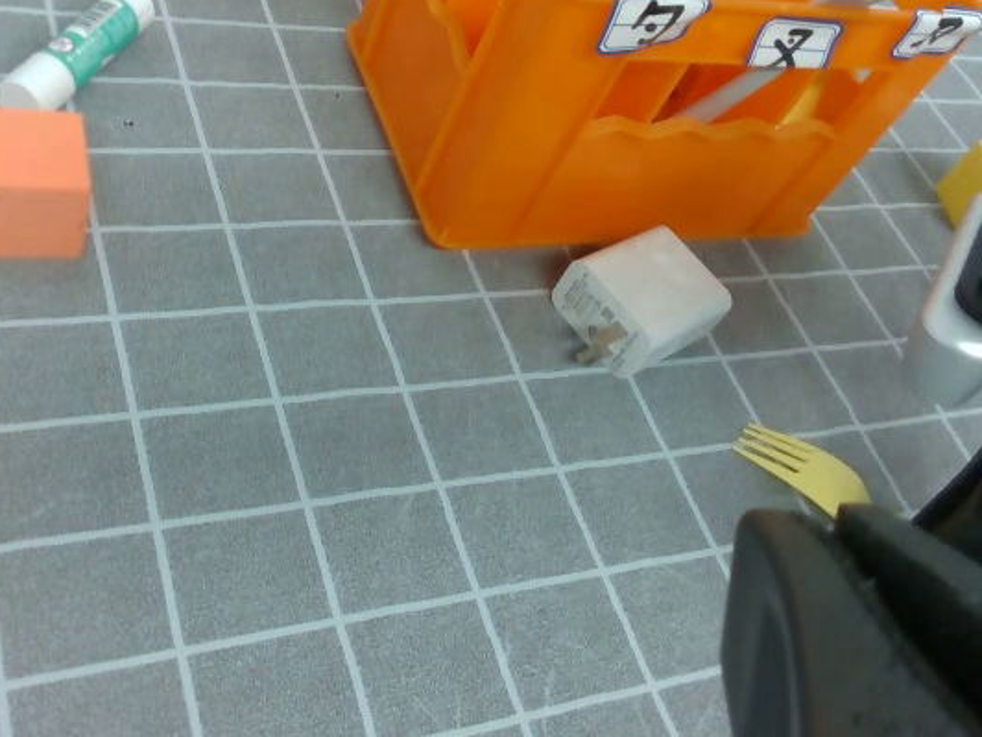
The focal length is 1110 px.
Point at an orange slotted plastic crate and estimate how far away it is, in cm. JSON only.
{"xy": [532, 137], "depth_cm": 38.7}
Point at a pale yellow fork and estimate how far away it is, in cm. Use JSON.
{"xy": [811, 470], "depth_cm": 42.0}
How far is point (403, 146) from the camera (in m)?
0.448
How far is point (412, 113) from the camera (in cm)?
43.8
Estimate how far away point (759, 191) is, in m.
0.465
